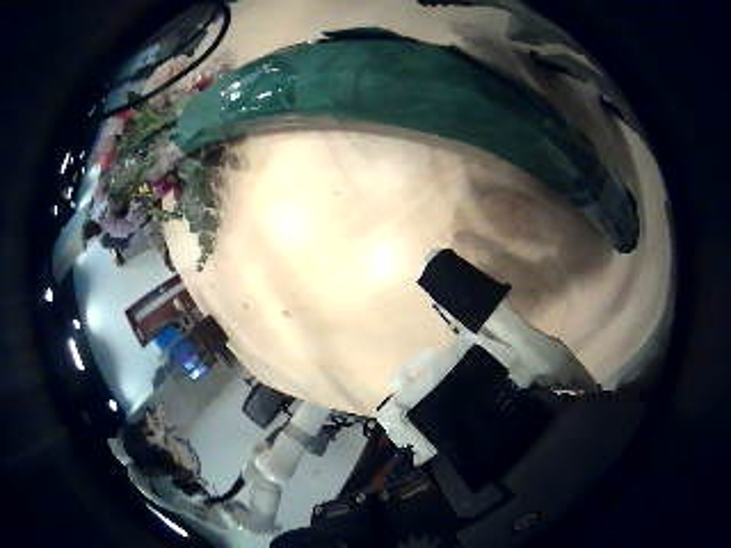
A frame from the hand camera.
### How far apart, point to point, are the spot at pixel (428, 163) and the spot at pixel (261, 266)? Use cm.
16.8 cm.

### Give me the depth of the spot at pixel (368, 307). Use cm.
12.3 cm.

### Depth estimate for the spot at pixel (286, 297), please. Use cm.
16.7 cm.

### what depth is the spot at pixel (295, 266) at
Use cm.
13.7 cm.

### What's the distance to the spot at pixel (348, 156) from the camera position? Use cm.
8.0 cm.

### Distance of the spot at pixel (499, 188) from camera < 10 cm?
Yes.

